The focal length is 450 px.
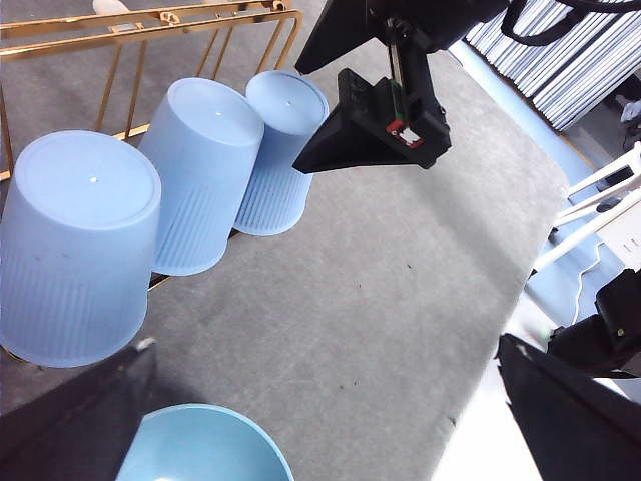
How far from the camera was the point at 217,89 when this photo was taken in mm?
271

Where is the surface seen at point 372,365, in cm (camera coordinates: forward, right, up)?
(40.8, 4.0, -11.2)

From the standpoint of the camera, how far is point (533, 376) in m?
0.100

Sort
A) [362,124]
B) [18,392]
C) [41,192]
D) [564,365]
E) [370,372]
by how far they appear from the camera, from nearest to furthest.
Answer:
[564,365] < [41,192] < [362,124] < [18,392] < [370,372]

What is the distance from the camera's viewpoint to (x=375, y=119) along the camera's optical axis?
0.239 meters

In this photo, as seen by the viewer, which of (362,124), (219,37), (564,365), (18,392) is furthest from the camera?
(219,37)

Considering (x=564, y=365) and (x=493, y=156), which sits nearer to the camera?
(x=564, y=365)

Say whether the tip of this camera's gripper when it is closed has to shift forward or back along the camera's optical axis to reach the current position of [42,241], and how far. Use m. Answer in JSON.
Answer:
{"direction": "forward", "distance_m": 0.062}

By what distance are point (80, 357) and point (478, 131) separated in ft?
2.337

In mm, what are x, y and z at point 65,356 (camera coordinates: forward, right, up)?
(235, -135, -59)

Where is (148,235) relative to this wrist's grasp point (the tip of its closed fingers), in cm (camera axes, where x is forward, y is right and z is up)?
(8.9, -8.4, 3.2)

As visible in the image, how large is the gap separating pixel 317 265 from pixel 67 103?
261mm

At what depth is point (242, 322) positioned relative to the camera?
367 millimetres

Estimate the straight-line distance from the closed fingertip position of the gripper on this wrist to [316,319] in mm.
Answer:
285

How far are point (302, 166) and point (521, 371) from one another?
0.196m

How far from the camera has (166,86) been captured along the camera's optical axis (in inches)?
18.32

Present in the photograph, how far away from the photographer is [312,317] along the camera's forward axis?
0.404m

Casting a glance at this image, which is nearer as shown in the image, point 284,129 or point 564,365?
point 564,365

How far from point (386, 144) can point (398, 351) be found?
0.801 feet

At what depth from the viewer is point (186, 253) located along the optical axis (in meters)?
0.284

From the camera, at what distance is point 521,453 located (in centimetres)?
44.0

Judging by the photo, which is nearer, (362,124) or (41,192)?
(41,192)

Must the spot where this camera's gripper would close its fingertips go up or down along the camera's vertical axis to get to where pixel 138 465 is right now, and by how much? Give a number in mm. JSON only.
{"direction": "down", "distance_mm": 99}

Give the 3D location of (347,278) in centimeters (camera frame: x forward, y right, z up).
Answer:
(45.0, 1.9, -3.7)

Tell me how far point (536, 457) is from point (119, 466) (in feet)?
0.313

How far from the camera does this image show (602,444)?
0.264 ft

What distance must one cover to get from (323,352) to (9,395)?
0.220 meters
